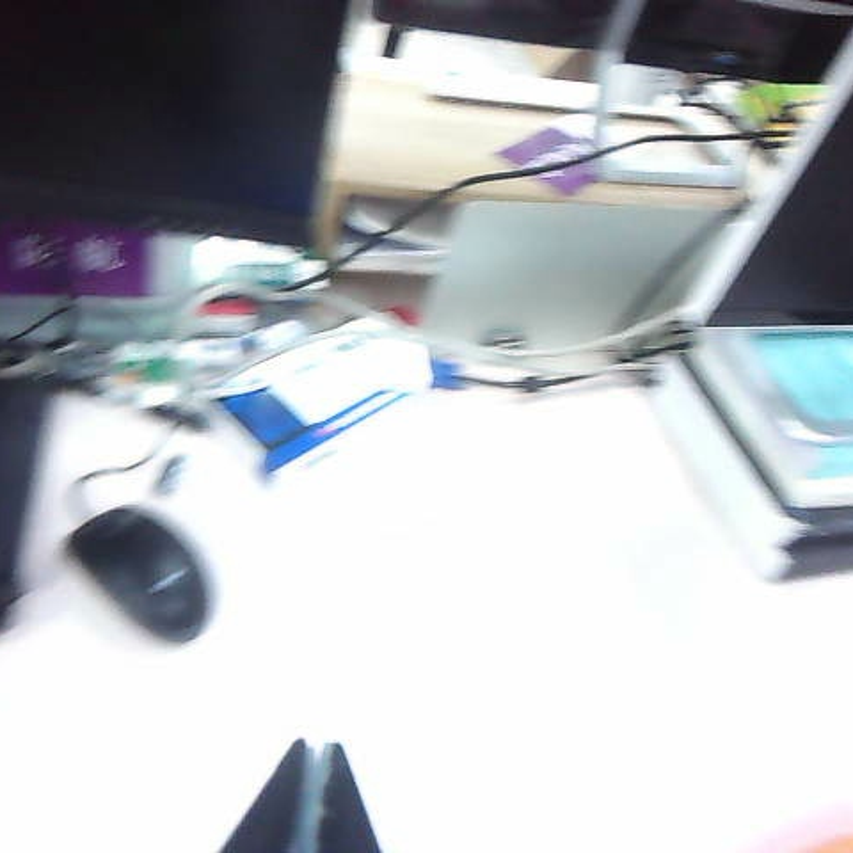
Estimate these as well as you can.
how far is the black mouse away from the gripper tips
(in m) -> Distance is 0.434 metres.
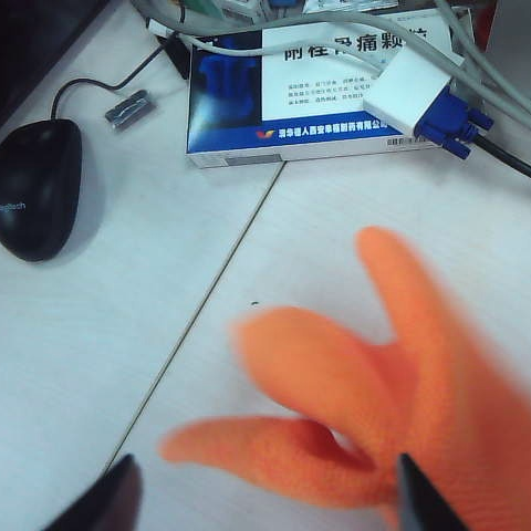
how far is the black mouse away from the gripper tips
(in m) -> Distance is 0.327 metres.
